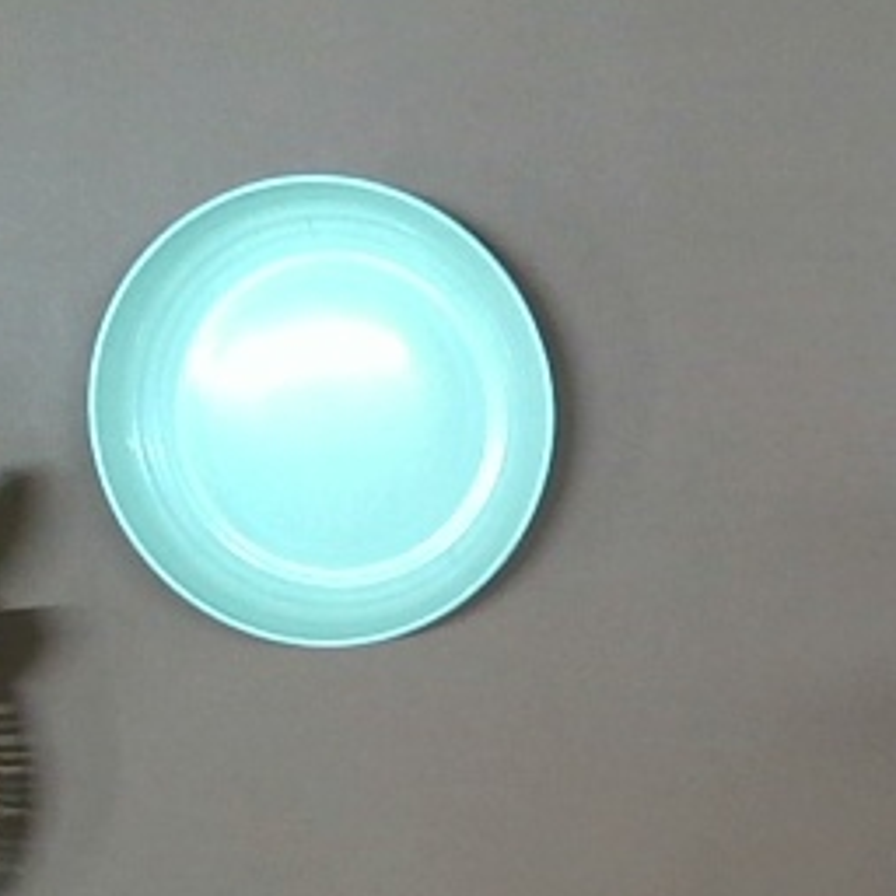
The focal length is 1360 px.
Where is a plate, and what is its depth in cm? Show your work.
Position in the image: (320, 362)
Edges: (322, 176), (322, 645)
Span in pixels = 645 - 176 = 469 px
Real span ≈ 19.8 cm
Distance = focal length · real span / span in pixels = 1360 · 19.8 / 469 = 57.4 cm
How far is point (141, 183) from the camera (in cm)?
58.2
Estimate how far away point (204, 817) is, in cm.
62.6
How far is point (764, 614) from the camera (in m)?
0.607
